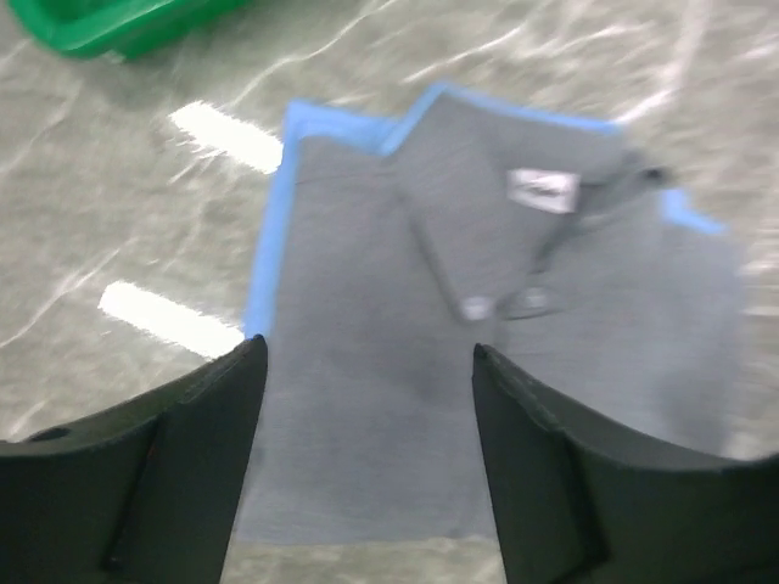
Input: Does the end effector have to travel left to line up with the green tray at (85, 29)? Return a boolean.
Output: True
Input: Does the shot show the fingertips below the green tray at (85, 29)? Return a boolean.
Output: True.
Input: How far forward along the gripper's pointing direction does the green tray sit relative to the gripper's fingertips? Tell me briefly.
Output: 0.132 meters from the fingertips.
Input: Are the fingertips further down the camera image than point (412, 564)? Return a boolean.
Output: False.
